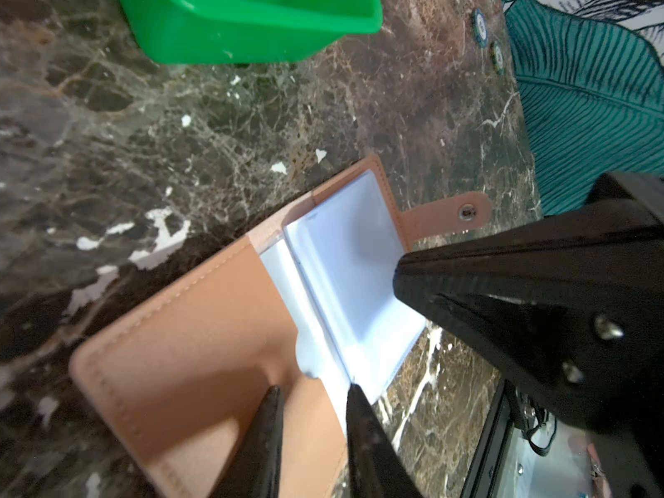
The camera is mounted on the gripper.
Q1. Could you estimate how far pixel <25, 310> is from the camera? A rough figure will do. Answer in a sentence.
A1. Its depth is about 7 centimeters.

Q2. What's nearer the camera in this picture, pixel <604, 404> or pixel <76, 444>? Answer in a sentence.
A2. Pixel <76, 444> is closer to the camera.

Q3. Quick one: pixel <429, 103> or pixel <572, 294>, which is farther out from the camera? Answer in a sentence.
A3. Pixel <429, 103>, it's more distant.

Q4. Has pixel <408, 231> got more than 10 centimeters of space between it and the camera? Yes or no?
A4. yes

Q5. Say whether pixel <34, 183> is located less than 14 centimeters from the camera that shot this. Yes or no?
A5. yes

Q6. How far is it from pixel <76, 444> over to pixel <408, 231>? A rough figure will do. Answer in a sentence.
A6. It comes to 17 centimeters.

